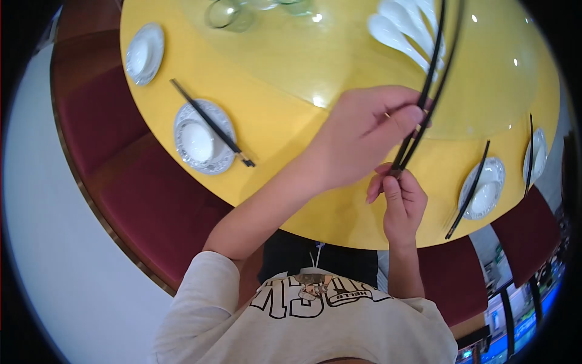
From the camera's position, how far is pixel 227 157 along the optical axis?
1.248 ft

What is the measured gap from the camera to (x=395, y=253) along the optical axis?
23.5 centimetres

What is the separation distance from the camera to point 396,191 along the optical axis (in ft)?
0.667

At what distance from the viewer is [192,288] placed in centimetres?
18.6

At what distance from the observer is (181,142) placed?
0.352m

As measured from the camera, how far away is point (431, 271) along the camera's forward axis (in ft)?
1.495

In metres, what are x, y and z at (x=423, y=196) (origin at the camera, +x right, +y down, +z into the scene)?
(0.166, 0.022, 0.193)

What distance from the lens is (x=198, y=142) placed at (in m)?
0.354

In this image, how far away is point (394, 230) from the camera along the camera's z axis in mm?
215

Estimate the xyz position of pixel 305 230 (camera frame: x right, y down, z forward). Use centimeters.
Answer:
(3.2, 13.0, 45.6)

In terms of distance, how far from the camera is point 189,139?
351 millimetres
